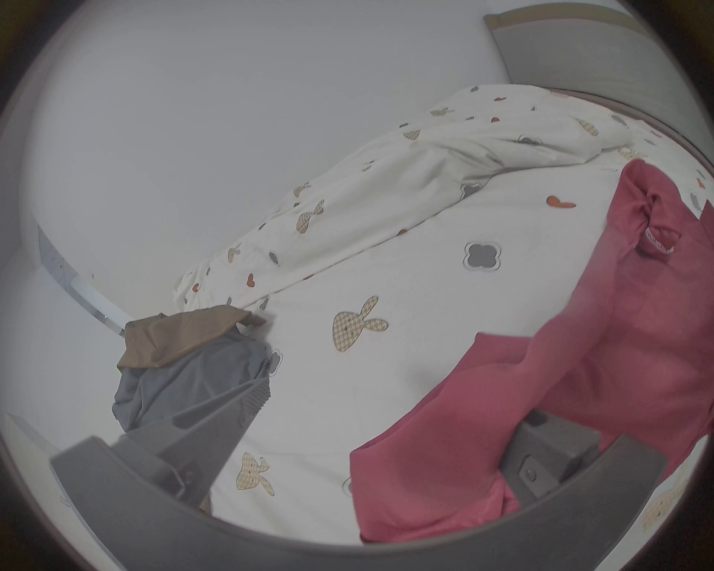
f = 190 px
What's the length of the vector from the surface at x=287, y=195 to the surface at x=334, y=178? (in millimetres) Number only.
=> 255
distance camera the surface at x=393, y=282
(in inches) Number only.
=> 10.1
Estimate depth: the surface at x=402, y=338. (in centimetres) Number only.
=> 20.2
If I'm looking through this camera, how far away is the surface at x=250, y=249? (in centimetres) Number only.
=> 56.3
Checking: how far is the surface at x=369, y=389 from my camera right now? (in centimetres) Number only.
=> 18.6
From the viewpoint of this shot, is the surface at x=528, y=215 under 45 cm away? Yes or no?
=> Yes
